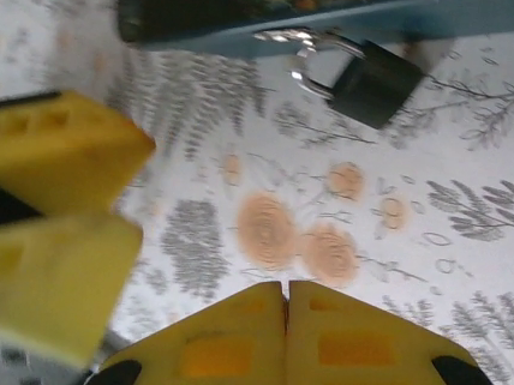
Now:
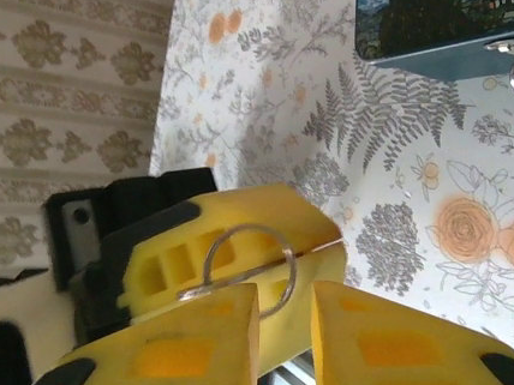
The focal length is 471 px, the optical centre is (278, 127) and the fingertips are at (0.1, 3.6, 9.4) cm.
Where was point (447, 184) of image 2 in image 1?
[248, 180]
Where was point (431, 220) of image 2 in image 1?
[234, 220]
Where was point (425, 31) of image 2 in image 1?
[184, 12]
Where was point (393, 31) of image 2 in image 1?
[152, 8]
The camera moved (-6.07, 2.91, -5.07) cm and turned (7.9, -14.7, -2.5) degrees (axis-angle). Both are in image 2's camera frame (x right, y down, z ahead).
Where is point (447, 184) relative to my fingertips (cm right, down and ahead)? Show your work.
Same point in image 1: (248, 180)
Lens distortion: small
Corrected for the turn = (248, 180) rotated by (-7.9, 14.7, 2.5) degrees = (367, 250)
Parallax in x = 367 - 447 = -80 px
Pixels from centre = 367 - 278 = 89 px
Depth = (focal length · move right - pixels from centre · move ahead) / parallax = (471 · (-6.07) - 89 · (-5.07)) / (-80) = (-2858.97 - (-451.23)) / (-80) = -2407.74 / (-80) = 30.1 cm
Right of the camera = (x - centre x) · depth / focal length = (447 - 278) · 30.1 / 471 = 10.8 cm
Down from the camera = (y - centre y) · depth / focal length = (184 - 127) · 30.1 / 471 = 3.6 cm
From the fingertips = (right, down, depth) - fingertips = (10.8, 3.6, 30.1) - (0.1, 3.6, 9.4) = (10.7, 0.0, 20.7) cm
Between the fingers? no
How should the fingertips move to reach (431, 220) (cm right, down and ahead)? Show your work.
Same point in image 1: (234, 220)
Lens distortion: small
Corrected for the turn = (234, 220) rotated by (-7.9, 14.7, 2.5) degrees = (351, 292)
Parallax in x = 351 - 431 = -80 px
Pixels from centre = 351 - 278 = 73 px
Depth = (focal length · move right - pixels from centre · move ahead) / parallax = (471 · (-6.07) - 73 · (-5.07)) / (-80) = (-2858.97 - (-370.11)) / (-80) = -2488.86 / (-80) = 31.1 cm
Right of the camera = (x - centre x) · depth / focal length = (431 - 278) · 31.1 / 471 = 10.1 cm
Down from the camera = (y - centre y) · depth / focal length = (220 - 127) · 31.1 / 471 = 6.1 cm
From the fingertips = (right, down, depth) - fingertips = (10.1, 6.1, 31.1) - (0.1, 3.6, 9.4) = (10.0, 2.5, 21.7) cm
Between the fingers? no
